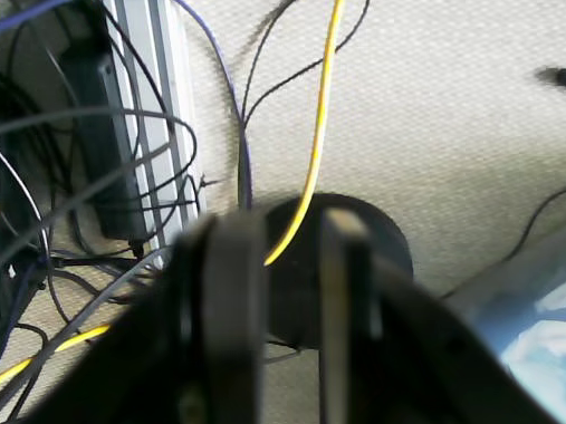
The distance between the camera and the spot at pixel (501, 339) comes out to 75 centimeters.
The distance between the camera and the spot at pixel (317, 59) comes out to 65 centimeters.
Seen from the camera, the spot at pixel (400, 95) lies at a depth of 67 centimeters.
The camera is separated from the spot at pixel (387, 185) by 72 centimeters.
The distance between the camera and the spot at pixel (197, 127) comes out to 69 centimeters.
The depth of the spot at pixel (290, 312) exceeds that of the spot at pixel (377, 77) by 10 centimeters.
